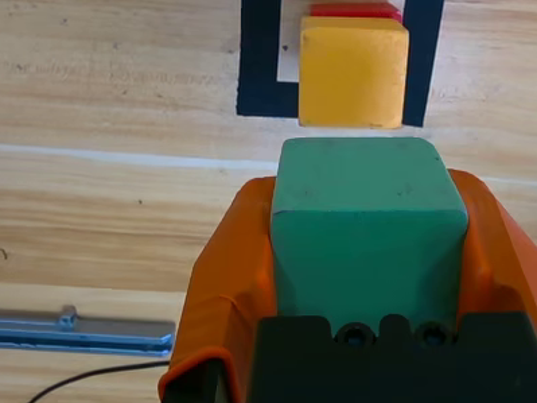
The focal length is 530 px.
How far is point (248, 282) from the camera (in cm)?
10.1
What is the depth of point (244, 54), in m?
0.28
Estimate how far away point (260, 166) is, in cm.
30.0
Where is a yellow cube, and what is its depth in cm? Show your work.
Location: (351, 57)
Edge pixels: (300, 70), (405, 73)
Size in pixels = √((405 - 300)² + (73 - 70)²) = 105 px
Physical size ≈ 3.9 cm
Depth = focal length · physical size / size in pixels = 530 · 3.9 / 105 = 19.7 cm
